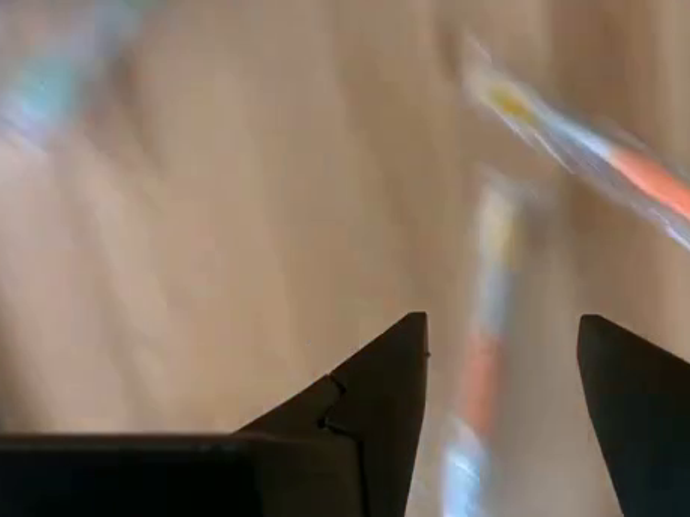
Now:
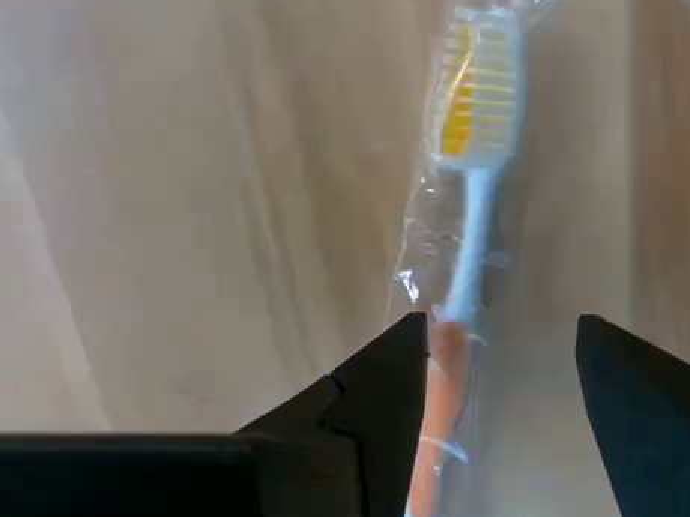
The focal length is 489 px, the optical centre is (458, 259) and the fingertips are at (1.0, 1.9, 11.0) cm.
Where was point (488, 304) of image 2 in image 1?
[515, 310]
